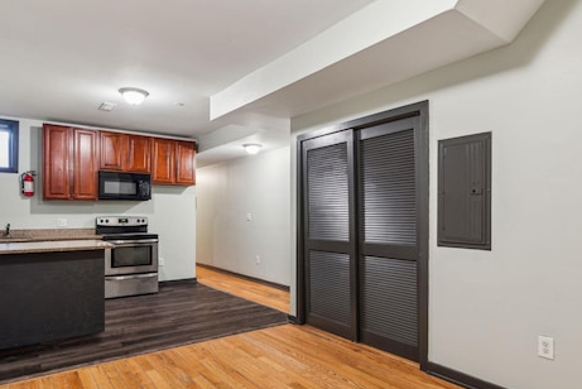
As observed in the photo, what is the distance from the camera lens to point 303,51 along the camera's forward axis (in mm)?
3037

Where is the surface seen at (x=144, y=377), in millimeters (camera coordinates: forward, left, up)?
(2695, 1043, -1304)

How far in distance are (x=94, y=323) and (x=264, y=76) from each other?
273 cm

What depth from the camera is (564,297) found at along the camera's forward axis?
2.09 m

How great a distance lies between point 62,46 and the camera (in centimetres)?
309

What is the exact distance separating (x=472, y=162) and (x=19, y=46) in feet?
11.4

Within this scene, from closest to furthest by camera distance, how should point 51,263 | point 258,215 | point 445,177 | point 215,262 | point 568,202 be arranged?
point 568,202
point 445,177
point 51,263
point 258,215
point 215,262

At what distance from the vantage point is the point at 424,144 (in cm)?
287

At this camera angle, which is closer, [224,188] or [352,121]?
[352,121]

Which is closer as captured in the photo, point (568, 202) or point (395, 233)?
point (568, 202)

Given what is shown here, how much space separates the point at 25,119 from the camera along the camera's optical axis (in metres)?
5.30

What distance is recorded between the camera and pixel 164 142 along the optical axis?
6.12 meters

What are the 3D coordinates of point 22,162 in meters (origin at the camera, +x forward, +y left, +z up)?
(5.22, 3.57, 0.42)

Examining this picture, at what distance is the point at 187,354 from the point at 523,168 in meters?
2.81

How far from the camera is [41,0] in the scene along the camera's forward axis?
8.11ft

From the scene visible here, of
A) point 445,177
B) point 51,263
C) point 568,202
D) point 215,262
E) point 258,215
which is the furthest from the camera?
point 215,262

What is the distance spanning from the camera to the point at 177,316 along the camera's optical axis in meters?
4.31

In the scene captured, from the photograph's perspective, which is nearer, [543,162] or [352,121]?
[543,162]

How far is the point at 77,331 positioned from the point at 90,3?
2681mm

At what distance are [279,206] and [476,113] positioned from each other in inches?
150

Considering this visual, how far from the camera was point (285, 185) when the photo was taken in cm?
595

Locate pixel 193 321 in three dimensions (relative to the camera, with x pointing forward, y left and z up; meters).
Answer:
(4.10, 1.05, -1.37)

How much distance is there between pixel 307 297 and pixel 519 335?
2.13 meters
